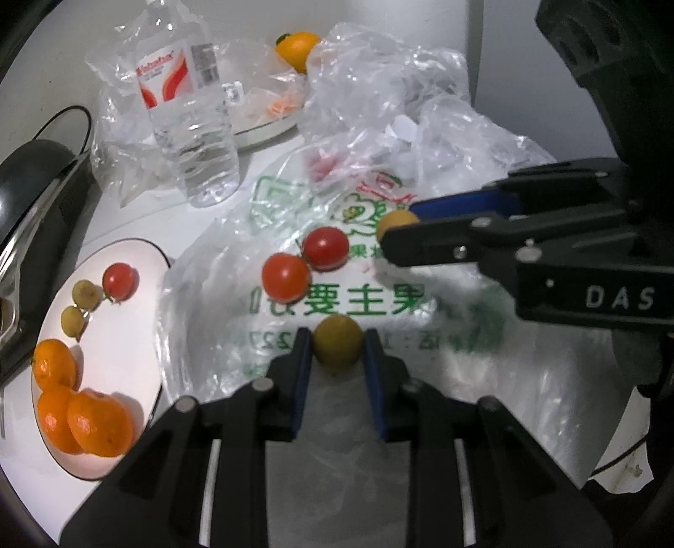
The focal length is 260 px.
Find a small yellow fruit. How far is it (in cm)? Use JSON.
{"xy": [391, 217], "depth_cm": 11.8}
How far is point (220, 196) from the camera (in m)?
0.216
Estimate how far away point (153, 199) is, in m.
0.241
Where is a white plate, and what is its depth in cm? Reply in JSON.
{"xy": [127, 334], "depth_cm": 13.0}
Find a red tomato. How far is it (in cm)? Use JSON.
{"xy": [286, 276], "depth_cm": 13.5}
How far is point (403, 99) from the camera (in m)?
0.175
